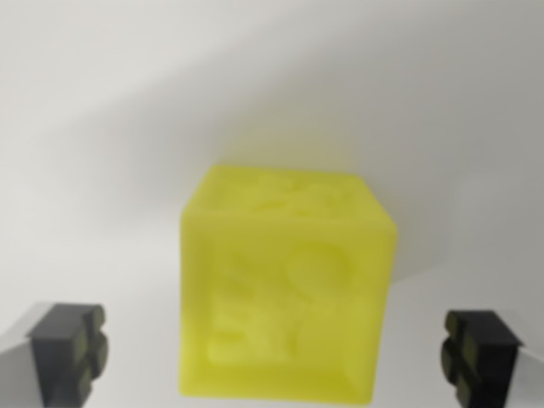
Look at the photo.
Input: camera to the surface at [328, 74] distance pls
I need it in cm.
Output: 14.8 centimetres
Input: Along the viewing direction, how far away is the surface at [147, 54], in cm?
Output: 14.6 centimetres
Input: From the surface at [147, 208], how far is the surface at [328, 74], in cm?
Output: 8.2 centimetres
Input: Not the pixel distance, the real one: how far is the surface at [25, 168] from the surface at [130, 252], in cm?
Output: 4.8 centimetres
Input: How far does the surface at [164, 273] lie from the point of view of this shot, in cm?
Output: 16.9 centimetres
